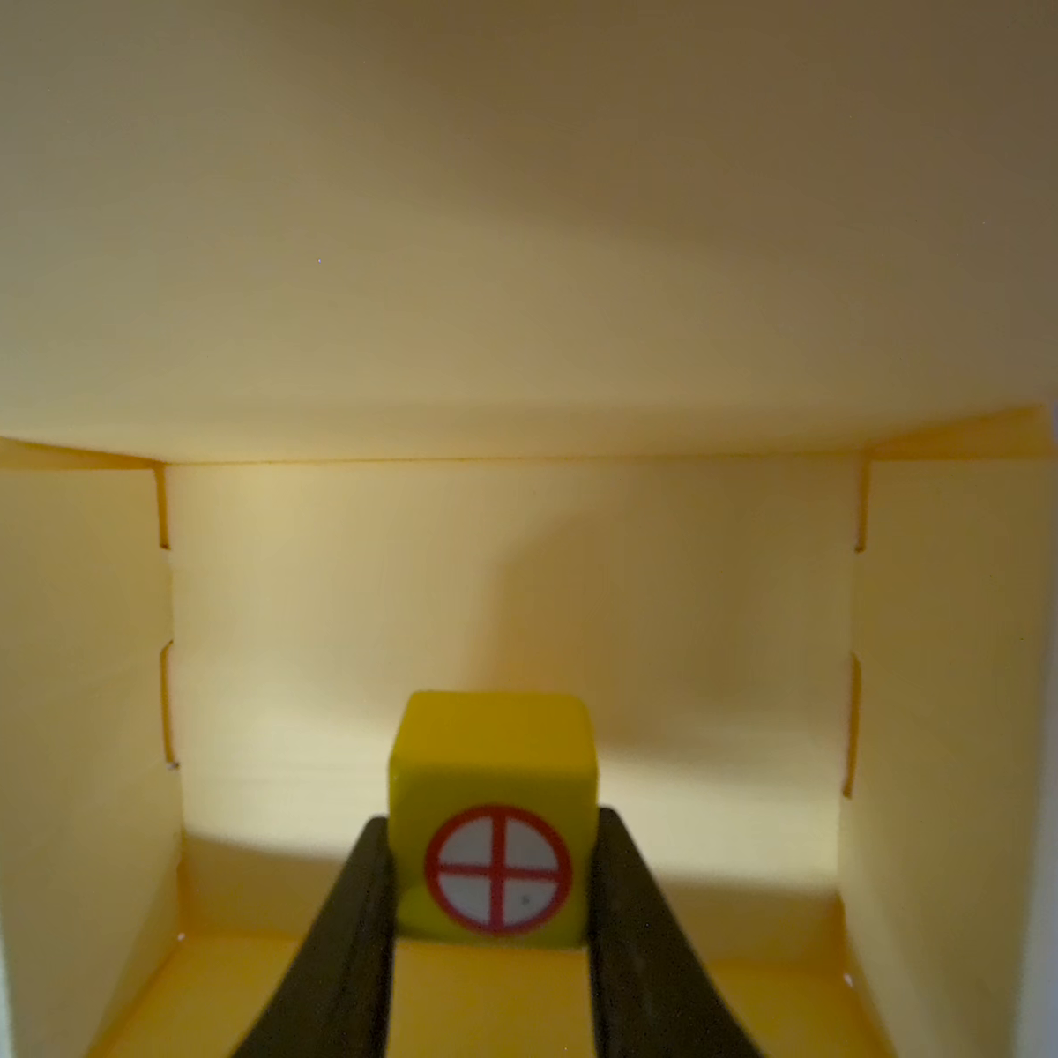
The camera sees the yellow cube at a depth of 82 millimetres.
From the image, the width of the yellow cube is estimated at 29 millimetres.
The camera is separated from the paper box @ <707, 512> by 120 millimetres.
